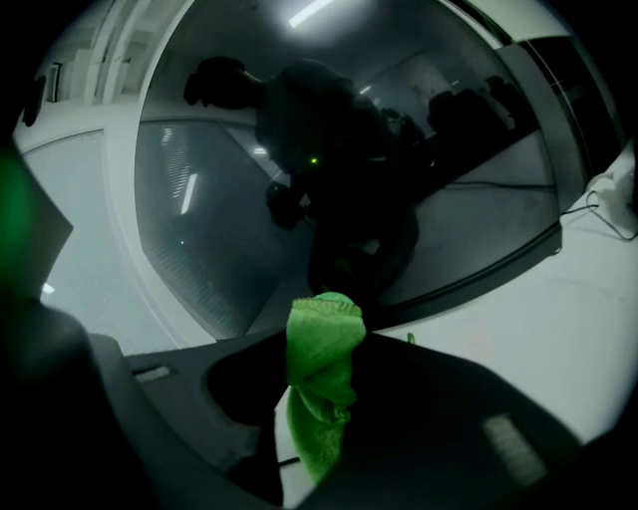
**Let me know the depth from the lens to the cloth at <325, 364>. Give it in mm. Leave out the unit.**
75

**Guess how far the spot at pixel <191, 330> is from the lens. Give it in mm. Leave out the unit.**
414

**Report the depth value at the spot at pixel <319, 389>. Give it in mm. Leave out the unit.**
71

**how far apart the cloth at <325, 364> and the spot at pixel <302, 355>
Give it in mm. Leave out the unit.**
14

